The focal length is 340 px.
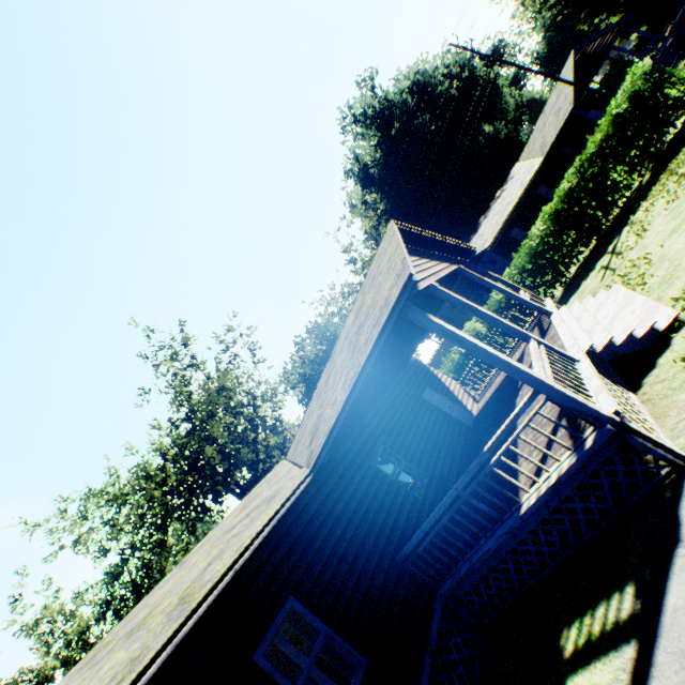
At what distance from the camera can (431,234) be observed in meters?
12.0

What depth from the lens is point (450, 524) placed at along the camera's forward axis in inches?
257

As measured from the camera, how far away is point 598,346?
7.32 meters

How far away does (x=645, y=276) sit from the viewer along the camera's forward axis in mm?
9102

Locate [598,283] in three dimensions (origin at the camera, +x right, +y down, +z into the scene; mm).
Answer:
(9285, -2152, 12406)

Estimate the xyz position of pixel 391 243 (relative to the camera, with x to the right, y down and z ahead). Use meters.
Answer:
(1.16, -2.36, 8.17)

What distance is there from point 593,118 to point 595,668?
32.5 m

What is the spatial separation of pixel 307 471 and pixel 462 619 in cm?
434

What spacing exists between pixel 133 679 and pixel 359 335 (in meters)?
5.87

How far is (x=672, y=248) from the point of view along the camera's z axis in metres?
8.58

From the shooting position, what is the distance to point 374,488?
8742 mm

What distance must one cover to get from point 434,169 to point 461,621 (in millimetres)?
48001

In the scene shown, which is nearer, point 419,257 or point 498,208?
point 419,257

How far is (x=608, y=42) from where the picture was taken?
2692cm

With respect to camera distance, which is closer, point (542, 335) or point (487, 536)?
point (487, 536)

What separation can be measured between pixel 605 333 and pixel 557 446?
3102mm

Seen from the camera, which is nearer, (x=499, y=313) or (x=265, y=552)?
(x=265, y=552)

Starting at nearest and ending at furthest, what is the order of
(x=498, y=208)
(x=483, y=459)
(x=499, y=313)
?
(x=483, y=459)
(x=499, y=313)
(x=498, y=208)

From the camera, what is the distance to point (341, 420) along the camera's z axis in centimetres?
620

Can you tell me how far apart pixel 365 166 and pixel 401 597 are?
59546mm

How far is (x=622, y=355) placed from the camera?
7.89 metres

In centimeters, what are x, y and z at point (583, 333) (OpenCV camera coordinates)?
(560, -21, 795)

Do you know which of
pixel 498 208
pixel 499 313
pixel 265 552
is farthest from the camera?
pixel 498 208
